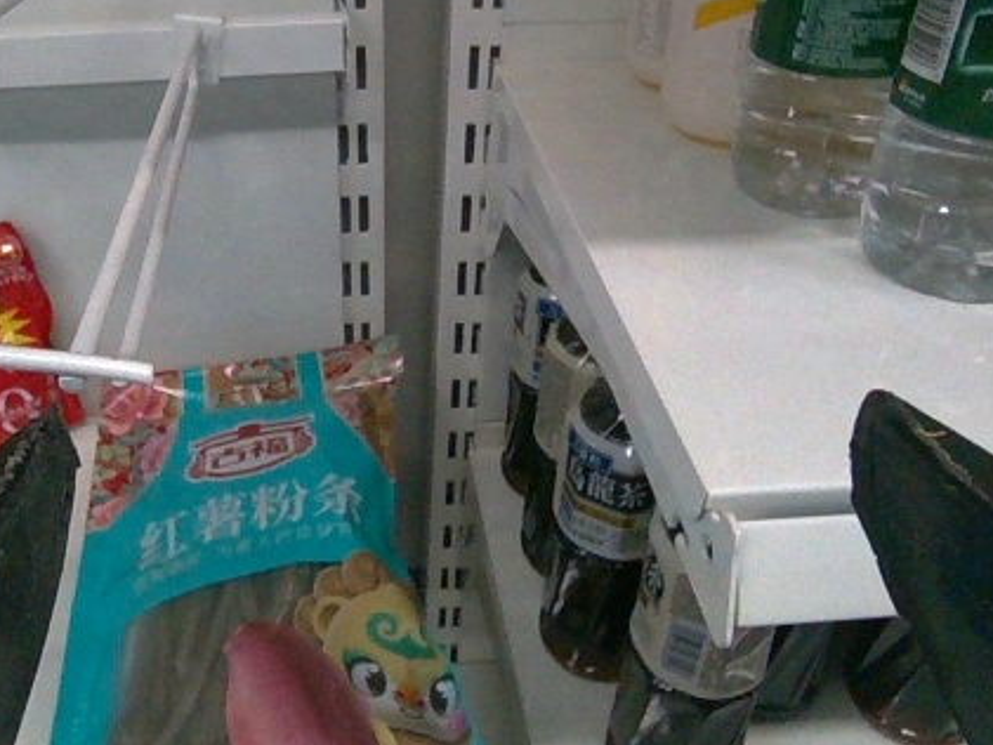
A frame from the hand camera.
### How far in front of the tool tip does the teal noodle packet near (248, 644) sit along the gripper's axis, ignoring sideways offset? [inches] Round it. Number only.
8

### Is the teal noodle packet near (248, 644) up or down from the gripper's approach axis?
down

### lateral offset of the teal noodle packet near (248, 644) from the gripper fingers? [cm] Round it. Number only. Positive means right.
-7

